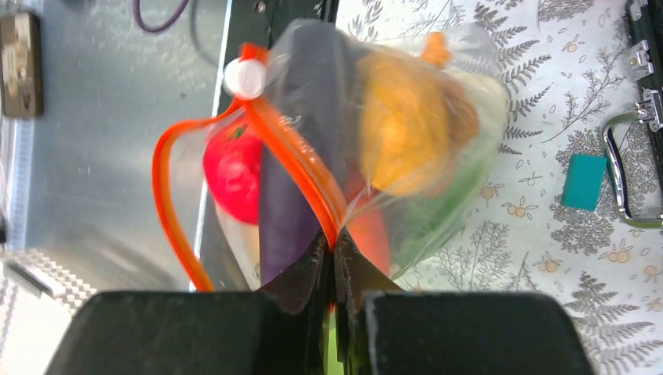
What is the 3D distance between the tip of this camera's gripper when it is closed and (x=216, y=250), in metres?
0.337

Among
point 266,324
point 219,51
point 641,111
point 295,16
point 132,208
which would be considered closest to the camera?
point 266,324

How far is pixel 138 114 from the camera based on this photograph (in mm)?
472

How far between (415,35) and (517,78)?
11.3cm

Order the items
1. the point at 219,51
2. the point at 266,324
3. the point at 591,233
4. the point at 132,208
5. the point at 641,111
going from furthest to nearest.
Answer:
1. the point at 132,208
2. the point at 219,51
3. the point at 591,233
4. the point at 641,111
5. the point at 266,324

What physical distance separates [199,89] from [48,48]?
298 millimetres

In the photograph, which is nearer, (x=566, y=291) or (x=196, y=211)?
(x=566, y=291)

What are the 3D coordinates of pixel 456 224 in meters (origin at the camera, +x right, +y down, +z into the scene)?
(0.124, 0.034, 0.343)

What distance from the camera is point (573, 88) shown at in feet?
1.047

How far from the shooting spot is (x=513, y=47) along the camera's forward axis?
1.091 feet

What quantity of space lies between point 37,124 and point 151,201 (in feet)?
0.844

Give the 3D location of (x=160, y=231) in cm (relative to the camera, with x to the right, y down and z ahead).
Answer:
(-24.3, 5.6, 47.0)

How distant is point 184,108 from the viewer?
1.471 feet

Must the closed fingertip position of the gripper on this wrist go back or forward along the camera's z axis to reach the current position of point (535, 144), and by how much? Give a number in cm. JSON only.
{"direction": "forward", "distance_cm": 18.2}

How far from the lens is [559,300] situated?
0.331 m

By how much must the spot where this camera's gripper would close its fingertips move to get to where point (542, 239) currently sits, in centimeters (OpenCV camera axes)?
(20.8, 3.0, 18.4)

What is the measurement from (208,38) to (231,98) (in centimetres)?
8.7

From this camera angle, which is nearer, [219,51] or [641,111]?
[641,111]

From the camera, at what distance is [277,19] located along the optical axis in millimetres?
403

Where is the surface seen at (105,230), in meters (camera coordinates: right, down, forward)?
(-0.343, 0.058, 0.502)

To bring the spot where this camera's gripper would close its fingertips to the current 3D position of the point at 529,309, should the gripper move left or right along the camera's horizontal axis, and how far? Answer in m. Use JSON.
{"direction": "right", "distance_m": 0.020}

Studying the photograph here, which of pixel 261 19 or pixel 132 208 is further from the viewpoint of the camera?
pixel 132 208

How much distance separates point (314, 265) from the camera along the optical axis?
0.097 metres

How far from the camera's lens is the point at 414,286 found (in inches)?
14.66

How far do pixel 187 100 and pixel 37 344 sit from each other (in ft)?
1.467

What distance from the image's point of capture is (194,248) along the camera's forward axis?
1.487 feet

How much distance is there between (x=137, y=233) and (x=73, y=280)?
0.387 feet
